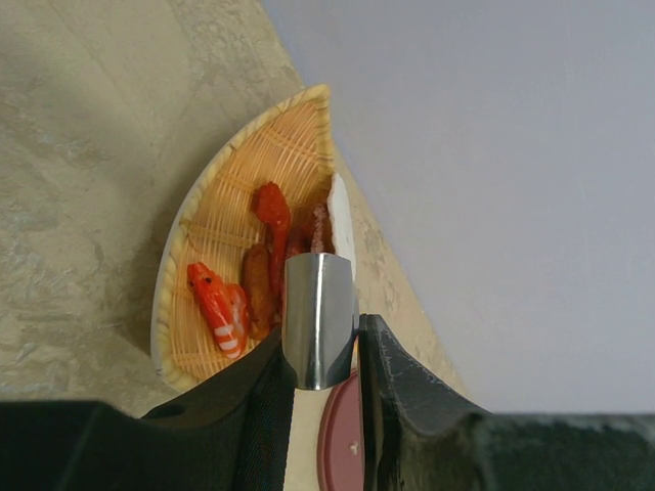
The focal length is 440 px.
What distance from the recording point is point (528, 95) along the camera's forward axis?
390 mm

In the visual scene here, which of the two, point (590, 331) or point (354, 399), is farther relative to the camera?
point (590, 331)

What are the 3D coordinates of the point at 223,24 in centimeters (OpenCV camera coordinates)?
(-7.9, -16.8, 34.0)

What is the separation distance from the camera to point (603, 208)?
0.459 metres

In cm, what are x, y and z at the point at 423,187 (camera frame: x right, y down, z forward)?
(11.1, -6.7, 50.4)

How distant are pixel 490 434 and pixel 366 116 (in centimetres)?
44.1

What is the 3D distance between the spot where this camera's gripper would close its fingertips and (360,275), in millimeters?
358

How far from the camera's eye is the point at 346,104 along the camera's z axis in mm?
445

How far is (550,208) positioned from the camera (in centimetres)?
47.8

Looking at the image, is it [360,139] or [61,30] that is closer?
[61,30]

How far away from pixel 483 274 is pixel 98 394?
1.607 feet

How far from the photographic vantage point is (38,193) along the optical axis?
21.5 centimetres

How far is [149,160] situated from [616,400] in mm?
819

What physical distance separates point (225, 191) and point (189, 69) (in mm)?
88

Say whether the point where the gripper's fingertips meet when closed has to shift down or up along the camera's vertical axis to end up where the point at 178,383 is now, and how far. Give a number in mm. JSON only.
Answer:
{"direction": "down", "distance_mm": 43}

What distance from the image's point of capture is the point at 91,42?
0.246 metres

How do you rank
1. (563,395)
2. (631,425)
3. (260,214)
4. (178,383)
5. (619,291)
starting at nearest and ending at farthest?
(631,425) → (178,383) → (260,214) → (619,291) → (563,395)

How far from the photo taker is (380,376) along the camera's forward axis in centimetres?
9.2

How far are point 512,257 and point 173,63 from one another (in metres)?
0.445

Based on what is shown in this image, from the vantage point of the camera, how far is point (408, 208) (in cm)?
53.3

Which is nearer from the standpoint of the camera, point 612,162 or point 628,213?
point 612,162

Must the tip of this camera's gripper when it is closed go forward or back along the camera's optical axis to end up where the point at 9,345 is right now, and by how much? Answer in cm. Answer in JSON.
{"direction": "forward", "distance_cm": 5.1}

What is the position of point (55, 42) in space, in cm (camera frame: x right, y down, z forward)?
(-13.6, -10.2, 22.9)

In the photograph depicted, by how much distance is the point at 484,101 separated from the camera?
1.334 feet

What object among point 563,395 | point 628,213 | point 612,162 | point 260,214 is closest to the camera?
point 260,214

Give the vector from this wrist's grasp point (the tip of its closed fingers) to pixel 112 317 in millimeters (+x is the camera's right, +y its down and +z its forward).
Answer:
(-117, 13, 93)

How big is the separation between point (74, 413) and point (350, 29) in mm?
411
